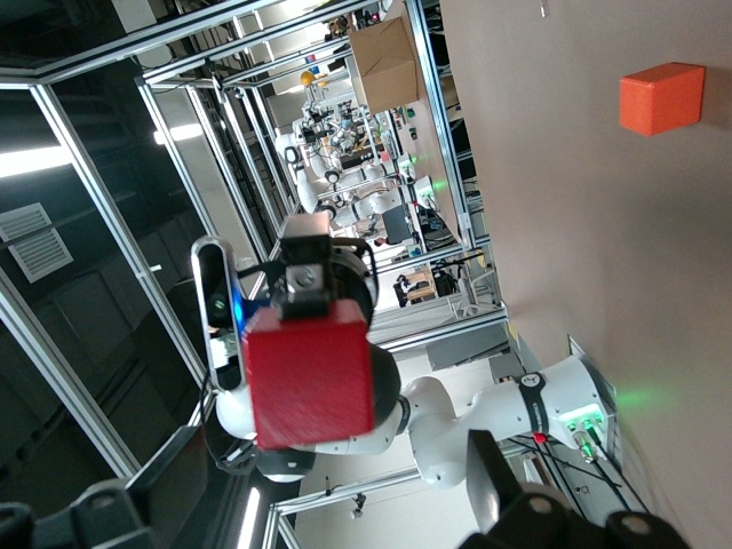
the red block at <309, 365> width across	66 mm
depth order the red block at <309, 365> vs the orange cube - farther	The orange cube
